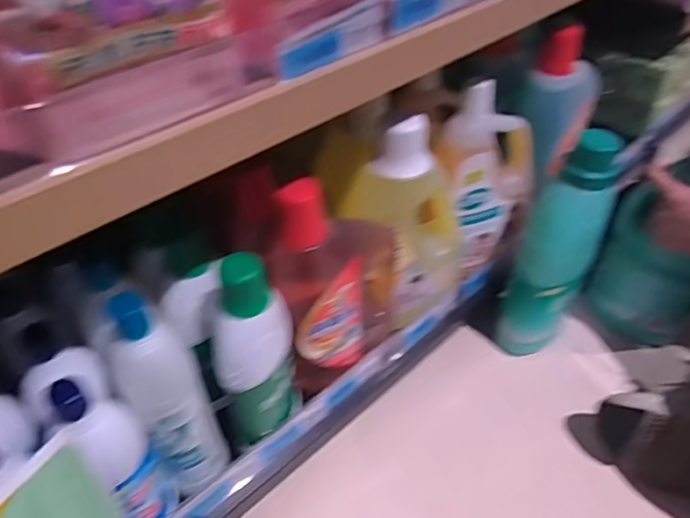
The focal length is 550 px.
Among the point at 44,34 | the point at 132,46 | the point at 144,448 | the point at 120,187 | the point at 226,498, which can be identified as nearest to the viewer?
the point at 44,34

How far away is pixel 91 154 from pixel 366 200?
0.399 meters

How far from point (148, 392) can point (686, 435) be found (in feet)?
1.825

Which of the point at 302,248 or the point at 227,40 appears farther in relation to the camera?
the point at 302,248

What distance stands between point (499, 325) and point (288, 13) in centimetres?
57.2

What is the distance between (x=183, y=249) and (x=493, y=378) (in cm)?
50.7

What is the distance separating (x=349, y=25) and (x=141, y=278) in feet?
0.995

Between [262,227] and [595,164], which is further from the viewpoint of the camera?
[595,164]

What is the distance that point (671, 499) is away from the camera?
0.636 metres

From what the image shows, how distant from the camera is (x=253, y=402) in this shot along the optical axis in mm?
532

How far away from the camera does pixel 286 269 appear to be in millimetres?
522

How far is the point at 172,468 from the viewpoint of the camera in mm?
505

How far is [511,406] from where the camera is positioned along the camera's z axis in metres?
0.795

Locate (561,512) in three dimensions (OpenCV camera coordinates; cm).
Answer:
(29.2, 34.2, 73.6)

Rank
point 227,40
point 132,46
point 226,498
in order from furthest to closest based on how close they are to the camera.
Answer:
point 226,498 > point 227,40 > point 132,46

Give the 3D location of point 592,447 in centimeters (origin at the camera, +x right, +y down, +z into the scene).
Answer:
(31.1, 23.6, 68.4)

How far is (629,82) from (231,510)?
978mm

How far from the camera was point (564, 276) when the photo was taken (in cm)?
68.2

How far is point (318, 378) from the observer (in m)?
0.638

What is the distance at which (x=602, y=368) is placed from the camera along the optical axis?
0.786m

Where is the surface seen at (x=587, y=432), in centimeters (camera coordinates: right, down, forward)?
(30.4, 21.7, 68.2)

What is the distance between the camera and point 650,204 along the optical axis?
69.2cm

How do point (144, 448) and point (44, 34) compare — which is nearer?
point (44, 34)
